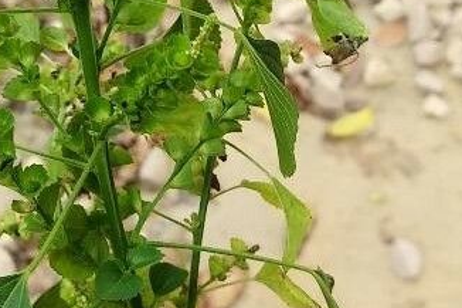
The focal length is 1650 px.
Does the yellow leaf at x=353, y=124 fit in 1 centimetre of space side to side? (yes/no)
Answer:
No
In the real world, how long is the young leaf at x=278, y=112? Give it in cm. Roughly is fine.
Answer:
5 centimetres
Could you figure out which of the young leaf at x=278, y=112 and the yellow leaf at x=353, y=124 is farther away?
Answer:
The yellow leaf
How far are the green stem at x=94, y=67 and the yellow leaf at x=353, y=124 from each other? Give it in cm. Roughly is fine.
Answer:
92 centimetres
